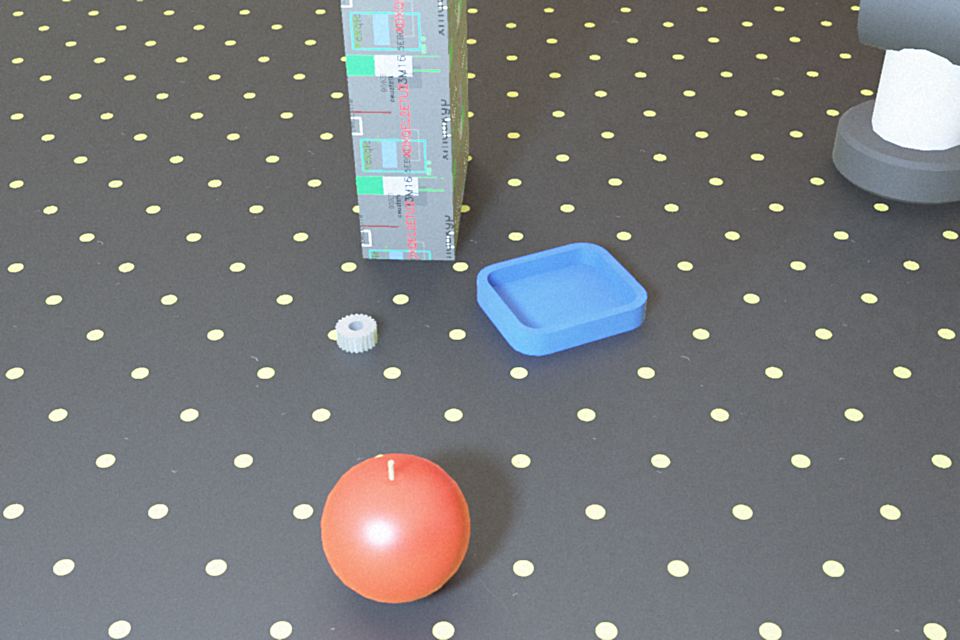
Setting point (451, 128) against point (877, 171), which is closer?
point (451, 128)

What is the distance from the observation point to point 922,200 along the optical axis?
2.841 ft

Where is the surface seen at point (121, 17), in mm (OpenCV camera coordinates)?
(-370, -312, 1188)

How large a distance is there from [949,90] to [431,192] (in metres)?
0.39

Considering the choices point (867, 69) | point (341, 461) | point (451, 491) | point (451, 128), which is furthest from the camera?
point (867, 69)

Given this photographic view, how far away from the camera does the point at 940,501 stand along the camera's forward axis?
0.62m

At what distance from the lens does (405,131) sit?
0.76 metres

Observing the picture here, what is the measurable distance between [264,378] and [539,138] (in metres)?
0.36

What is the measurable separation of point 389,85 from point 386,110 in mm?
18

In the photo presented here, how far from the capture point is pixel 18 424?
68.3 centimetres

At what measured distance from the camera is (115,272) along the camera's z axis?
0.81 m

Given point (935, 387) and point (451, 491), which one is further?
point (935, 387)

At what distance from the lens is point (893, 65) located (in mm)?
855

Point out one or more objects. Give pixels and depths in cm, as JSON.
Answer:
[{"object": "gear", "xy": [356, 333], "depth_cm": 73.1}]

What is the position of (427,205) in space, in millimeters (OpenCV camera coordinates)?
(-36, -79, 791)

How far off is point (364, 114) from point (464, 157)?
153 mm

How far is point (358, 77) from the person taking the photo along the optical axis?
29.02 inches

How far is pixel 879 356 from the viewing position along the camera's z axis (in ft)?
2.38
